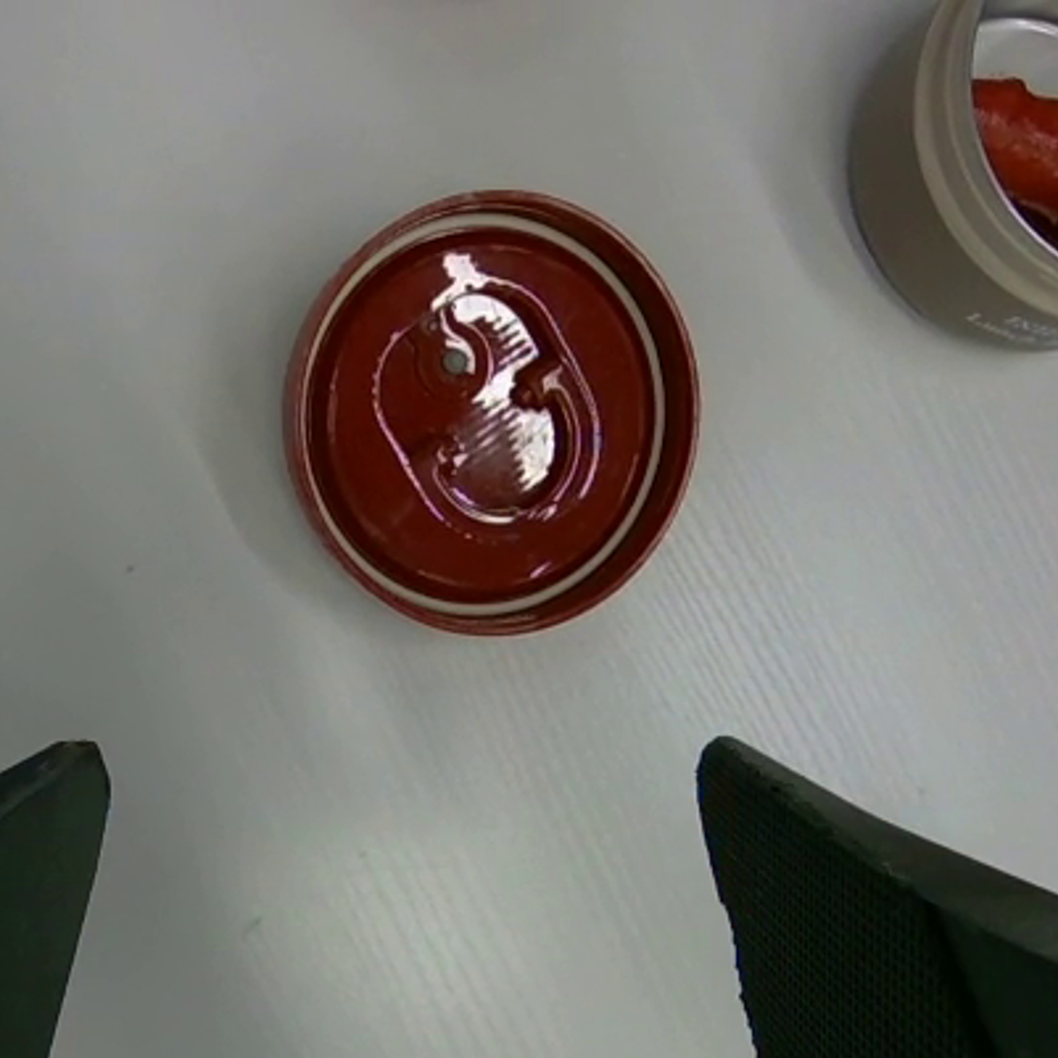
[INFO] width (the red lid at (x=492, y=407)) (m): 0.115
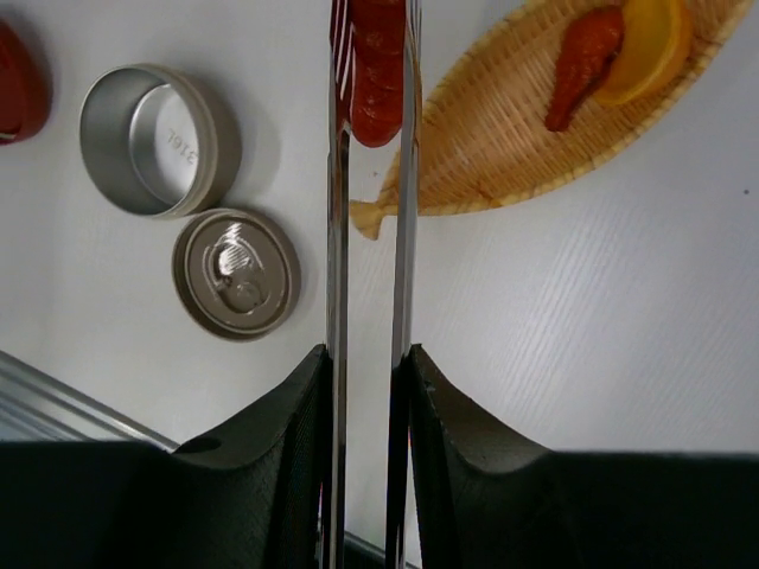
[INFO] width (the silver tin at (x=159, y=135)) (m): 0.123
